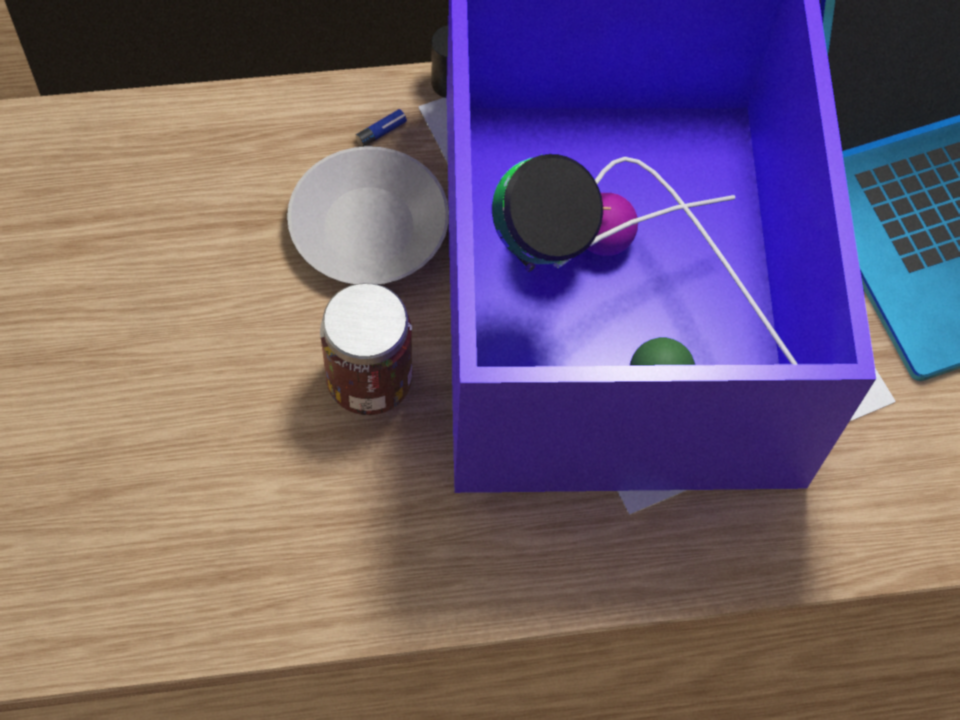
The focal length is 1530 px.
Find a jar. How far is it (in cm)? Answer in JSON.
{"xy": [367, 349], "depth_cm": 121.9}
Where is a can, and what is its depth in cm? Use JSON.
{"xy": [547, 209], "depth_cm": 119.5}
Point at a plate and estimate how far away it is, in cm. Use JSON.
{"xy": [368, 215], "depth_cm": 139.9}
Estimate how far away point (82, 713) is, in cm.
209.7
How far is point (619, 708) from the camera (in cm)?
212.6
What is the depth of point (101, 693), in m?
1.211
